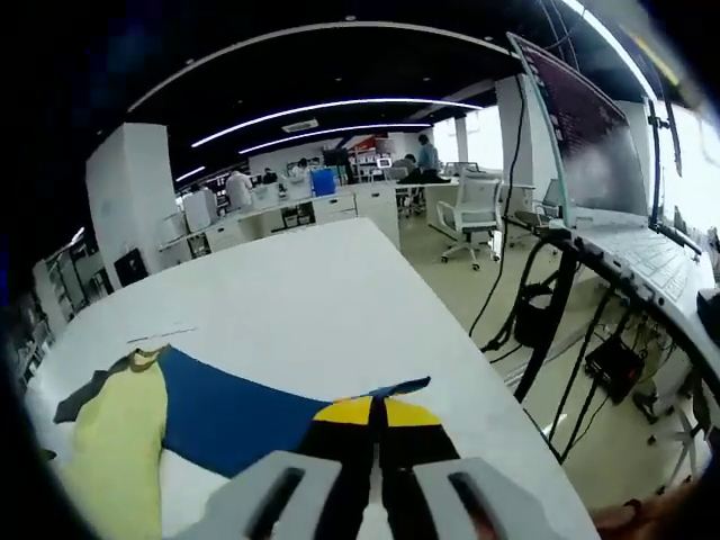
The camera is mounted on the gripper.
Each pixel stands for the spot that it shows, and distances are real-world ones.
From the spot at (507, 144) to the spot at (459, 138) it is 6 ft.
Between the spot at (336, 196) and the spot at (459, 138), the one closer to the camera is the spot at (336, 196).
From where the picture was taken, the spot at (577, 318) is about 4 ft away.
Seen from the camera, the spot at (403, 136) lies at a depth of 18 ft.
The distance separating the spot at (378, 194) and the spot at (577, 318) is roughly 7 ft.
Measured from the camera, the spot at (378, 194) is 7 ft away.
